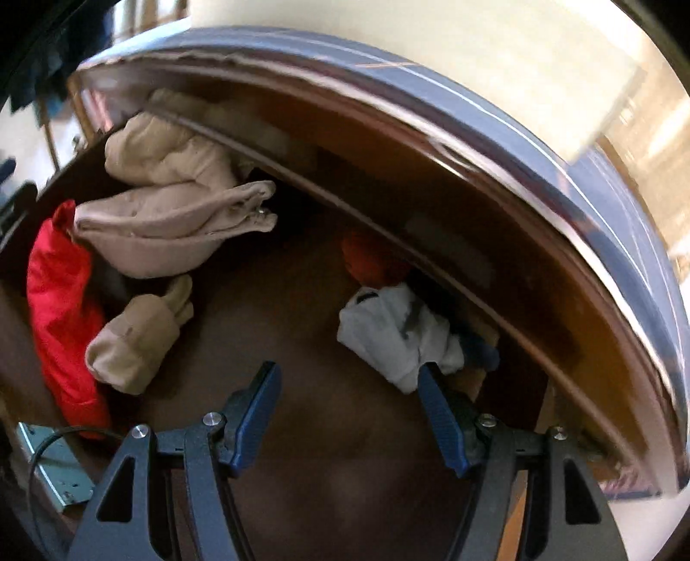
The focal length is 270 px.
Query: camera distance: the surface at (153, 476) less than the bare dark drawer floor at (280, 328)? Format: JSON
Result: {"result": true}
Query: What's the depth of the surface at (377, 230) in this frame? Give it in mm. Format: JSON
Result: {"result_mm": 108}
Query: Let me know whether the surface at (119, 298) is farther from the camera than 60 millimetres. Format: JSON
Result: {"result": true}
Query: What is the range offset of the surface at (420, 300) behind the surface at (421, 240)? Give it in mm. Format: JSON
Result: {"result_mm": 81}
